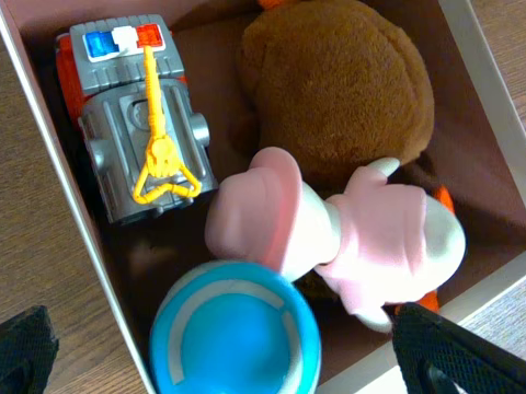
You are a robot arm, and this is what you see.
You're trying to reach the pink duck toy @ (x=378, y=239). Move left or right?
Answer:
right
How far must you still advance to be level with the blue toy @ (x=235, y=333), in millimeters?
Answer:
around 12 millimeters
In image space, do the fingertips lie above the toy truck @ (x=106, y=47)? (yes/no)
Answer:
no
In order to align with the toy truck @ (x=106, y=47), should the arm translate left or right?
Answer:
left
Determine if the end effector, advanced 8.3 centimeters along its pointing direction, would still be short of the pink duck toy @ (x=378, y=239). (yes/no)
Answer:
no
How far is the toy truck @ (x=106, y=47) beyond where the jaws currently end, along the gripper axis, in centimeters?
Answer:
around 7.5 centimeters
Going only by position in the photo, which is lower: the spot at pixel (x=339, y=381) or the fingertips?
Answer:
the spot at pixel (x=339, y=381)
